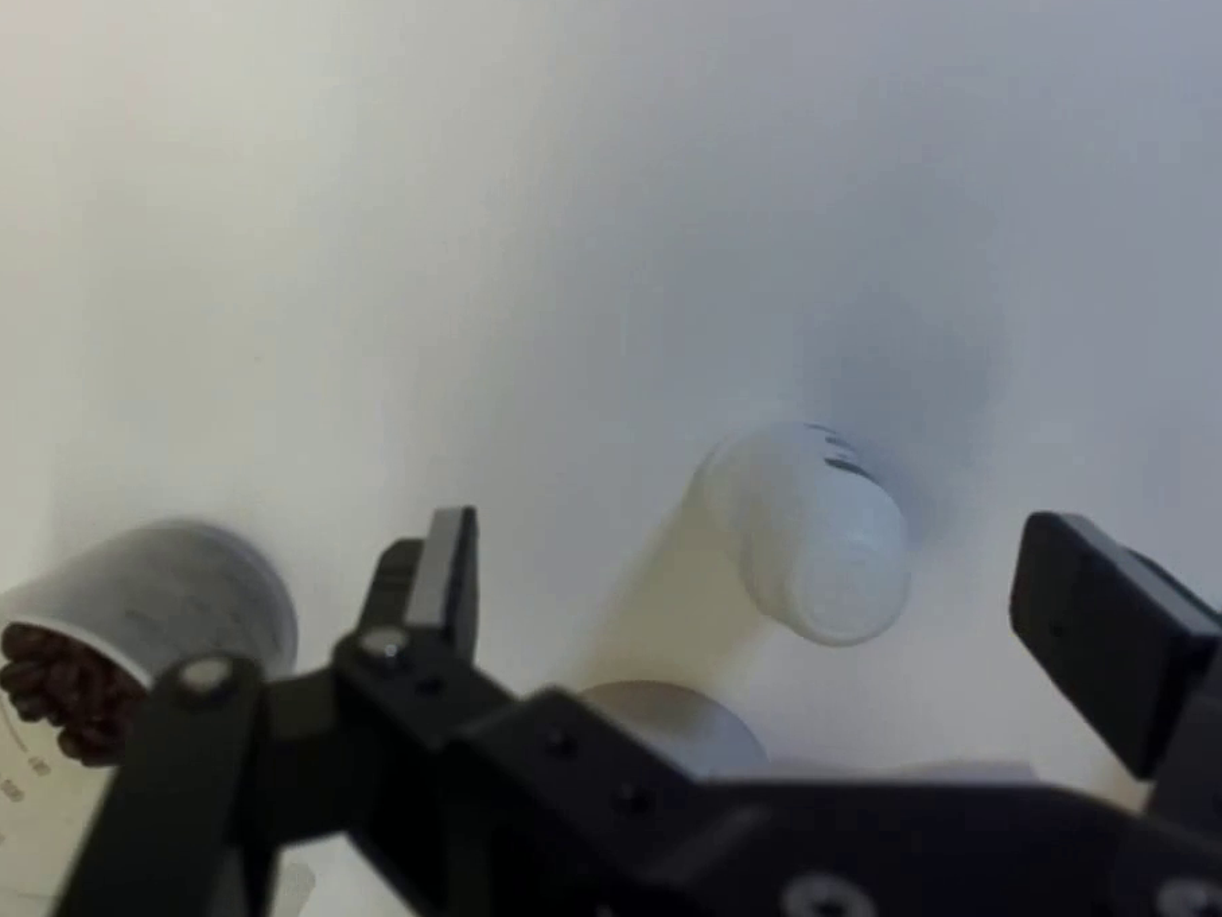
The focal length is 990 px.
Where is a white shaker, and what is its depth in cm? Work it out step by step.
Pixel: (804, 515)
Opposite edges: (739, 571), (886, 492)
Size in pixels = √((886 − 739)² + (571 − 492)²) = 167 px
True size ≈ 3.4 cm
Distance from the camera = focal length × true size ÷ size in pixels = 990 × 3.4 ÷ 167 = 20.2 cm
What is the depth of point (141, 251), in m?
0.270
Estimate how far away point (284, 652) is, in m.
0.280
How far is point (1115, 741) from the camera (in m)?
0.135
